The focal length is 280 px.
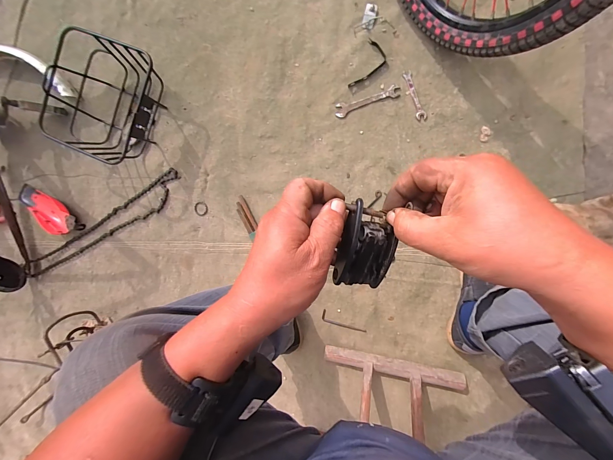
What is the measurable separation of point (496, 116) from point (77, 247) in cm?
110.8

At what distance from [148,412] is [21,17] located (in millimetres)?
1036

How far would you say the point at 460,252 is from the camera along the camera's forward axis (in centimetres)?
17.7

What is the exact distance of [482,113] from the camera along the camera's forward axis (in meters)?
0.613

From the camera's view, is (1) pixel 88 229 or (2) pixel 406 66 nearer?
(2) pixel 406 66

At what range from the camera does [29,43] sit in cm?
68.6

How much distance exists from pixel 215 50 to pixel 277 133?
25.3 centimetres

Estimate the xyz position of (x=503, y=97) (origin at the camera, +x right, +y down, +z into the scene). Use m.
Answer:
(0.432, -0.290, 0.605)

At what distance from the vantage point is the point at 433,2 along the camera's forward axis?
558 mm

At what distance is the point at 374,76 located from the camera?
0.640 metres

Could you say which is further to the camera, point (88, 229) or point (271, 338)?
point (88, 229)

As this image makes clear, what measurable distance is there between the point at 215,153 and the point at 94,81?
33.5cm

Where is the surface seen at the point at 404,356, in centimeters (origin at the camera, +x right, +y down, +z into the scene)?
(23.8, 30.5, 67.0)

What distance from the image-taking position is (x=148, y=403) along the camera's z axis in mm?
197

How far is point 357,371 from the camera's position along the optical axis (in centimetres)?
69.3

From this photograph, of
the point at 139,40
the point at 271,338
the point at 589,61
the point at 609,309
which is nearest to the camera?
the point at 609,309

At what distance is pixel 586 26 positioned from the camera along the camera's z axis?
575 millimetres

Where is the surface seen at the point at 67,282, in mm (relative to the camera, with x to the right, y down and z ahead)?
(-675, 149, 780)

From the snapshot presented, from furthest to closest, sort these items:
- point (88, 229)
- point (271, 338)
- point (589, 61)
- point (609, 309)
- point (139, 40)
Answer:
point (88, 229) > point (139, 40) > point (589, 61) > point (271, 338) > point (609, 309)

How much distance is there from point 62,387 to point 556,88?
94.3 centimetres

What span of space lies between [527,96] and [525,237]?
642 mm

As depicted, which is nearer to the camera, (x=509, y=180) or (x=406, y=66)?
(x=509, y=180)

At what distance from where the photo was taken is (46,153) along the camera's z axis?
29.00 inches
